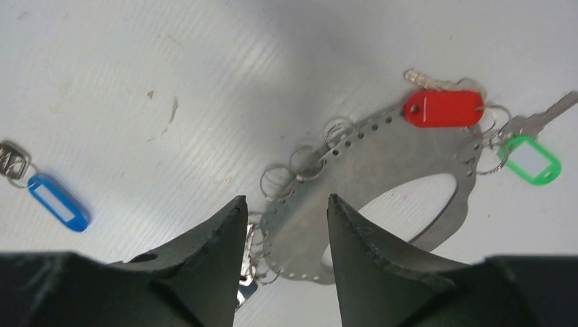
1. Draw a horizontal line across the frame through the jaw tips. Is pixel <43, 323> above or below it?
below
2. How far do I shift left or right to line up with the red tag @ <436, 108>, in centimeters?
right: 9.1 cm
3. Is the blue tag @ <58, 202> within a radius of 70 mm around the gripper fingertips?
no
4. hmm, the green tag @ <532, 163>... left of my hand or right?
right
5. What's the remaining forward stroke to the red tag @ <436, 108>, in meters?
0.059 m
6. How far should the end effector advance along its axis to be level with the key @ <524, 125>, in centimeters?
6.0 cm
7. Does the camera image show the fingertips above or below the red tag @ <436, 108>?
below
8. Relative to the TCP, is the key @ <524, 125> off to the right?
yes
